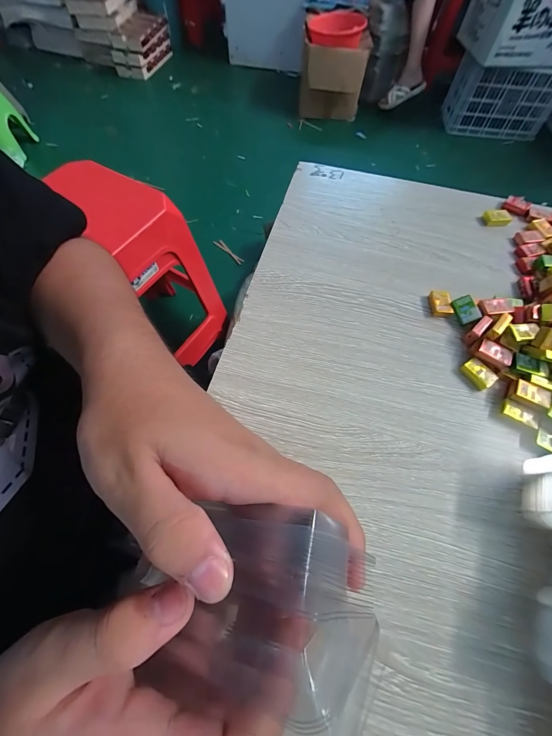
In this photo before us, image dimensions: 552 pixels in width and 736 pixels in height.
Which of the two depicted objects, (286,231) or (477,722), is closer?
(477,722)

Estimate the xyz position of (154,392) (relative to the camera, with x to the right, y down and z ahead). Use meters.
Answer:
(-0.056, 0.011, 0.136)

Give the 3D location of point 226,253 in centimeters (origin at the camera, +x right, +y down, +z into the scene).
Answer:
(-20.9, -48.7, 126.0)

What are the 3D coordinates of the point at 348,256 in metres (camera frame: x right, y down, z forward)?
(0.080, -0.122, 0.325)

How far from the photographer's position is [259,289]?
0.30 metres

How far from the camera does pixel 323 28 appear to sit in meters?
1.48

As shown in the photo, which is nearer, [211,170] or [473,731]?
[473,731]

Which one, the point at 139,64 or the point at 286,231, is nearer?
the point at 286,231

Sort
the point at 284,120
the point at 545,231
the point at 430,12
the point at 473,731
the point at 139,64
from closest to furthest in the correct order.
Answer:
1. the point at 473,731
2. the point at 545,231
3. the point at 430,12
4. the point at 284,120
5. the point at 139,64

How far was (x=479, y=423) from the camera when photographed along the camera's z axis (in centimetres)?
24.2

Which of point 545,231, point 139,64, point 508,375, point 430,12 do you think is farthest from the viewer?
point 139,64

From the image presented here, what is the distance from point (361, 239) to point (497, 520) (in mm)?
290

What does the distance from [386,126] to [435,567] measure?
220.0 centimetres

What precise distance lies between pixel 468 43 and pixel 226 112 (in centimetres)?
126.5

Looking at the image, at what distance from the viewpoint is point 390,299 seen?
298 millimetres

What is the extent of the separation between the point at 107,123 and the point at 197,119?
690 millimetres

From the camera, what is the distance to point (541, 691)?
0.17 metres

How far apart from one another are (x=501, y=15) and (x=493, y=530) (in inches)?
77.33

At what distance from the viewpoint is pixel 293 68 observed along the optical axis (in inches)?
75.70

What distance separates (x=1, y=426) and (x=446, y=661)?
0.38 meters

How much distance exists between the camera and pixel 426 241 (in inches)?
13.28

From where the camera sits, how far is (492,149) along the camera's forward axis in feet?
5.31

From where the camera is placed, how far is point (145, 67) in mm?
2001
